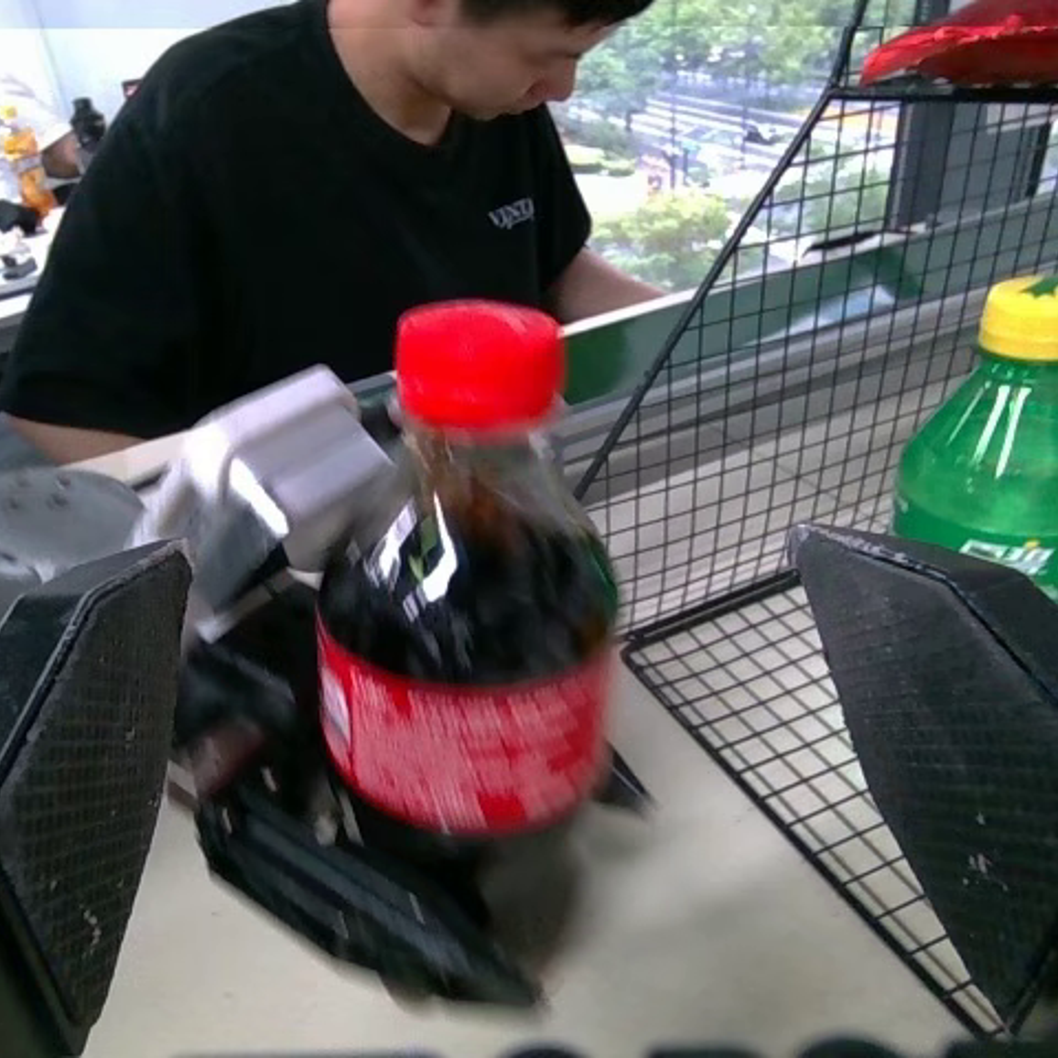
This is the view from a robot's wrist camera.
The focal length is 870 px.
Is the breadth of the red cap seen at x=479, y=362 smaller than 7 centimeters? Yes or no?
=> yes
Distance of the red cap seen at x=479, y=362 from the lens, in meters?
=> 0.160 meters
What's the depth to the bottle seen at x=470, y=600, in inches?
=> 6.6 inches
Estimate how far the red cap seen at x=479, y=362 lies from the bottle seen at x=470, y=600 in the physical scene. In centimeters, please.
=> 4.5 centimeters
